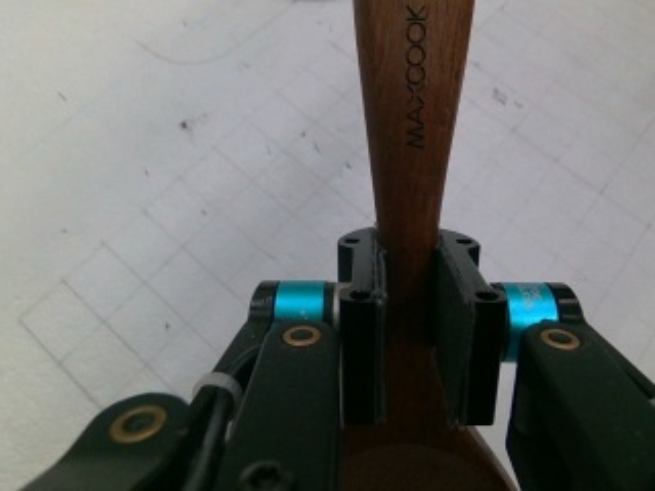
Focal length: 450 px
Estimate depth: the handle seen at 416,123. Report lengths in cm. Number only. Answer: 7.8
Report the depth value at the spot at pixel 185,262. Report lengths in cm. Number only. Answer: 18.1
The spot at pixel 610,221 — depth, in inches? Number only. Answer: 7.3
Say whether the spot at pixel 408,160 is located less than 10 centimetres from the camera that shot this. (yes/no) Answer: yes
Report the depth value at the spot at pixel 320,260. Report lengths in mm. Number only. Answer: 180
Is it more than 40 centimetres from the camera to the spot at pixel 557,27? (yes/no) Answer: no
